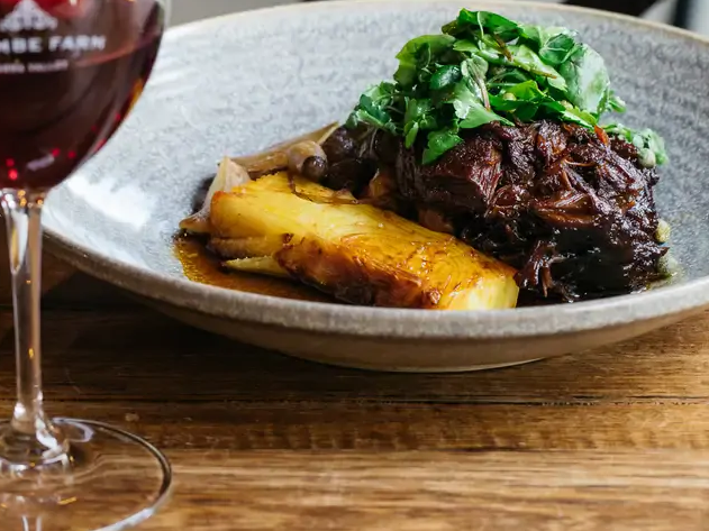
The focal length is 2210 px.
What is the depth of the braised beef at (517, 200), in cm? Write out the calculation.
Endpoints: (326, 183), (657, 177)
Actual size ~ 11.9 cm
Size in the image = sqrt((657 - 326)**2 + (183 - 177)**2) = 331 px
Distance from the camera = focal length * actual size / size in the image = 2210 * 11.9 / 331 = 79.5 cm
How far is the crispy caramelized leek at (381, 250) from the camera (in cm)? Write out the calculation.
Endpoints: (210, 207), (515, 305)
Actual size ~ 11.1 cm
Size in the image = sqrt((515 - 210)**2 + (305 - 207)**2) = 320 px
Distance from the camera = focal length * actual size / size in the image = 2210 * 11.1 / 320 = 76.7 cm
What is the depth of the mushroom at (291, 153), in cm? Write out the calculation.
Endpoints: (233, 161), (337, 124)
Actual size ~ 4.4 cm
Size in the image = sqrt((337 - 233)**2 + (161 - 124)**2) = 110 px
Distance from the camera = focal length * actual size / size in the image = 2210 * 4.4 / 110 = 88.4 cm
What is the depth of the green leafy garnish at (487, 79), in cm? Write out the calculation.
Endpoints: (350, 125), (648, 129)
Actual size ~ 11.2 cm
Size in the image = sqrt((648 - 350)**2 + (129 - 125)**2) = 298 px
Distance from the camera = focal length * actual size / size in the image = 2210 * 11.2 / 298 = 83.1 cm
